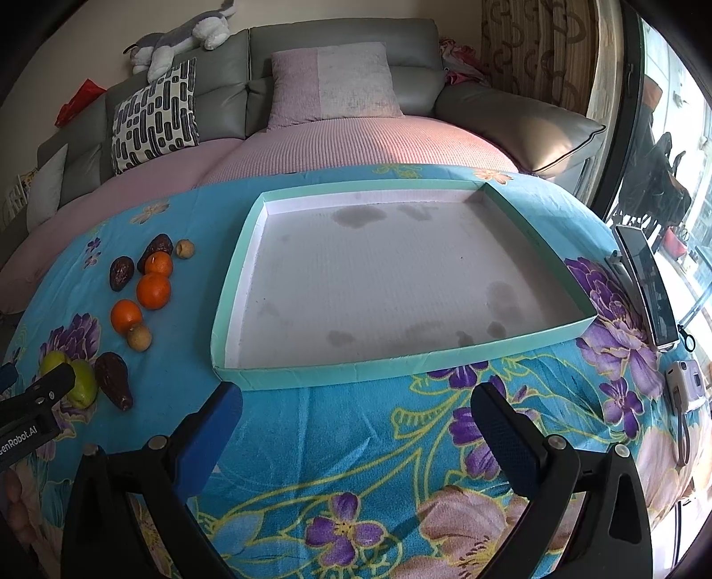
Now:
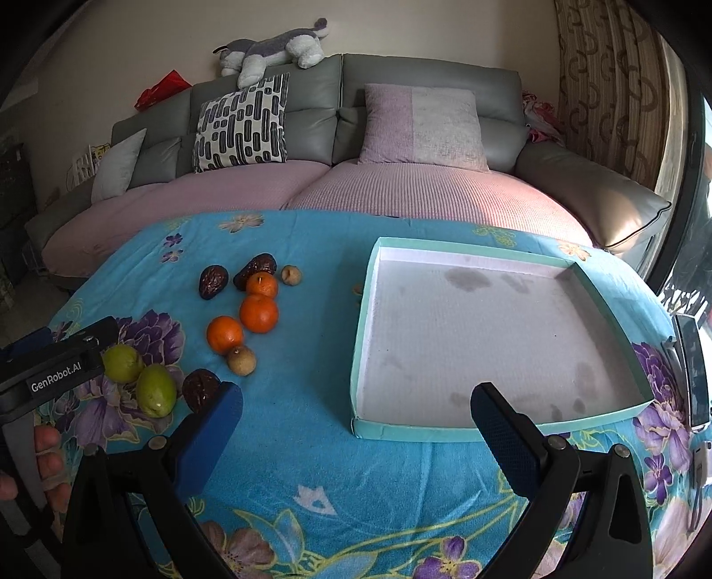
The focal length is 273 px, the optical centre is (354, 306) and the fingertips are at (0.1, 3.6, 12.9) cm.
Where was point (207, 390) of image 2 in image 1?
[110, 370]
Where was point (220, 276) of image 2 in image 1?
[125, 266]
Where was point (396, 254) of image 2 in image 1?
[282, 205]
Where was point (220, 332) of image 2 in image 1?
[121, 316]
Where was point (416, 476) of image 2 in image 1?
[293, 425]
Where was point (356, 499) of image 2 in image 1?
[237, 455]
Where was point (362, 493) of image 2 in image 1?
[242, 448]
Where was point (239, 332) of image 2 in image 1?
[136, 312]
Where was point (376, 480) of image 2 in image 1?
[254, 433]
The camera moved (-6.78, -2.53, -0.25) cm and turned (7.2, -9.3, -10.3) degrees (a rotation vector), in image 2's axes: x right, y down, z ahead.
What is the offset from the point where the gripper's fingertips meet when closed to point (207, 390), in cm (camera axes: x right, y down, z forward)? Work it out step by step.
Same point in image 1: (110, 370)
Lens distortion: too large to triangulate
Estimated depth ≈ 17.6 cm
Right of the camera ≈ -11.0 cm
Down from the camera ≈ 6.3 cm
From the fingertips = (right, down, depth) − fingertips = (-11.0, 6.3, 17.6) − (0.1, 3.6, 12.9) = (-11.1, 2.7, 4.7) cm
Is that point where the fingertips would close? no
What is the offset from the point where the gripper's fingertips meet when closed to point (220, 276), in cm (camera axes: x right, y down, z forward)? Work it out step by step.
Same point in image 1: (125, 266)
Lens distortion: too large to triangulate
Estimated depth ≈ 29.6 cm
Right of the camera ≈ -15.9 cm
Down from the camera ≈ -3.5 cm
From the fingertips = (right, down, depth) − fingertips = (-15.9, -3.5, 29.6) − (0.1, 3.6, 12.9) = (-16.0, -7.1, 16.7) cm
Is that point where the fingertips would close? no
